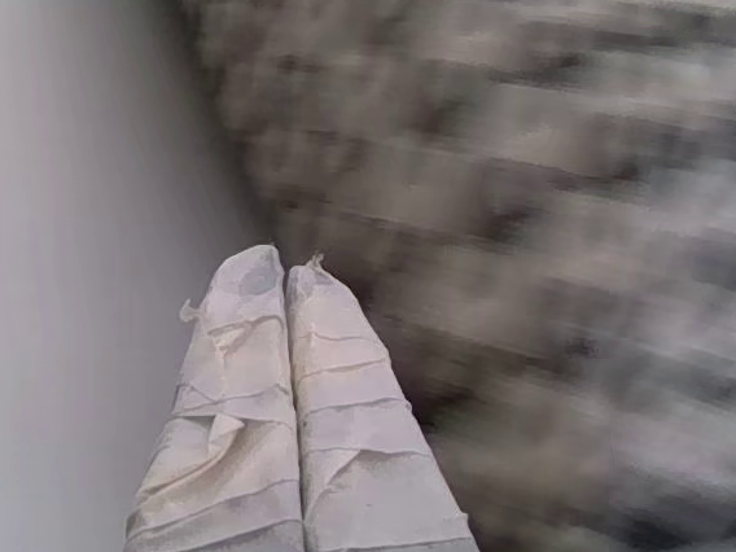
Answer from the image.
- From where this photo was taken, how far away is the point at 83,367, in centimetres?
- 20.3 centimetres
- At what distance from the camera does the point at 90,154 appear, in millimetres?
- 238 millimetres
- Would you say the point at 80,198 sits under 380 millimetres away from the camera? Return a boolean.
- True
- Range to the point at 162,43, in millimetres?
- 275 millimetres
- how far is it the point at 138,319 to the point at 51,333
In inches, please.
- 0.9 inches
